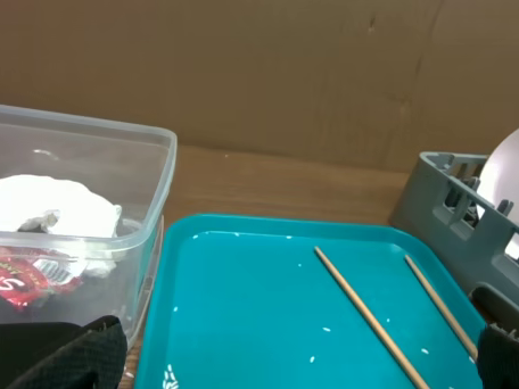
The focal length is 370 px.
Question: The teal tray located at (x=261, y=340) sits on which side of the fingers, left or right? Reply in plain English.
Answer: Confirmed: left.

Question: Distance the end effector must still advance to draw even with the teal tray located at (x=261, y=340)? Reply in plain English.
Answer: About 14.5 centimetres along the axis.

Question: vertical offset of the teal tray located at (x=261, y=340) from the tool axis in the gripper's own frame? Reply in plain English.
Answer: About 15.3 centimetres down.

